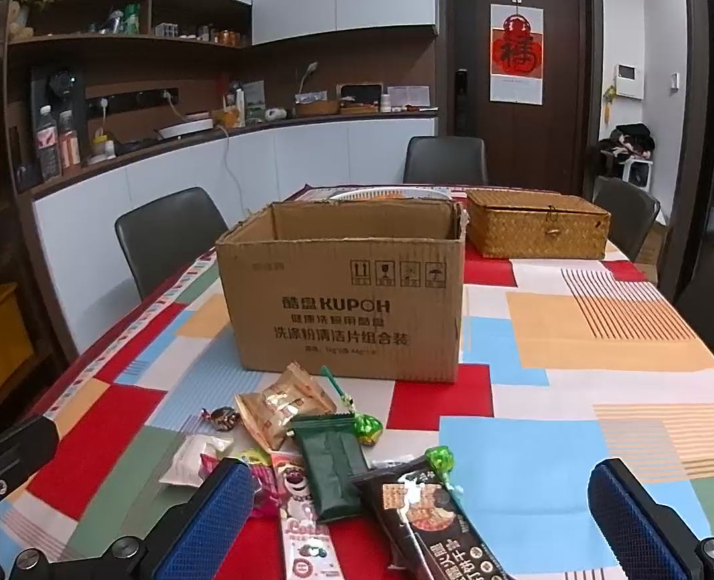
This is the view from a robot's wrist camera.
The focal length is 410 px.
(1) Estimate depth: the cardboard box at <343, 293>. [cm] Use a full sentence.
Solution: From the lens, the cardboard box at <343, 293> is about 37 centimetres away.
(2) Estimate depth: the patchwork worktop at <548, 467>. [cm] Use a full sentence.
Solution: From the lens, the patchwork worktop at <548, 467> is about 28 centimetres away.
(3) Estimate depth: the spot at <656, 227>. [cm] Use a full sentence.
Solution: From the lens, the spot at <656, 227> is about 174 centimetres away.
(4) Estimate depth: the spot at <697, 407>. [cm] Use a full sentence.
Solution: From the lens, the spot at <697, 407> is about 30 centimetres away.
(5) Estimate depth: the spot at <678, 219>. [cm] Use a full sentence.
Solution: From the lens, the spot at <678, 219> is about 155 centimetres away.
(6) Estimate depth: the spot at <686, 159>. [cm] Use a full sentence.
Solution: From the lens, the spot at <686, 159> is about 141 centimetres away.
